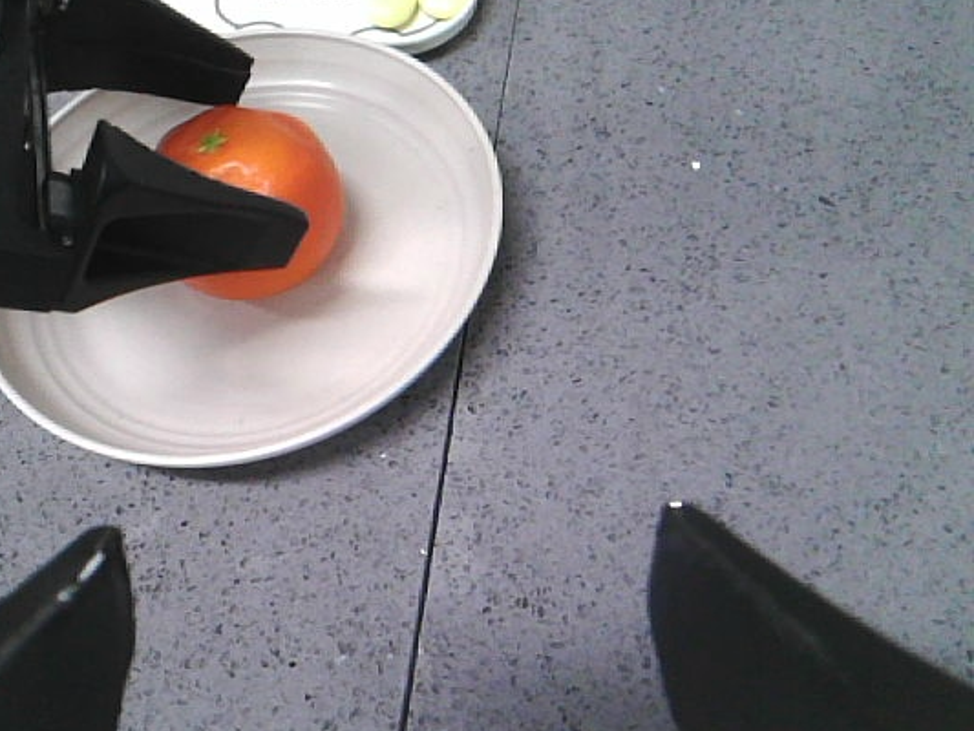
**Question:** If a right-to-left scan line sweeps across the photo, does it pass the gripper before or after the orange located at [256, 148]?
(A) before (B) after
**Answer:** A

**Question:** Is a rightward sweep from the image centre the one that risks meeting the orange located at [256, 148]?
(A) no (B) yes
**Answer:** A

